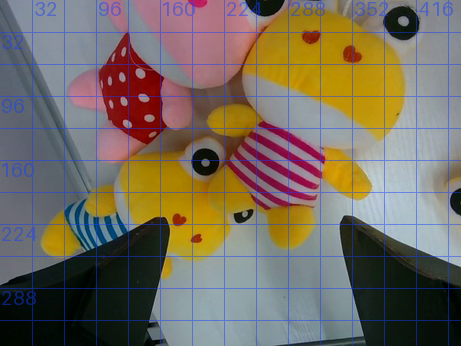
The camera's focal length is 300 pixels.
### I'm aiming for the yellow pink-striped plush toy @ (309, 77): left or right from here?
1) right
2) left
1)

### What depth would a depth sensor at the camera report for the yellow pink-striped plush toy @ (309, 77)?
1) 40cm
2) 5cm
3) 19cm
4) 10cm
3)

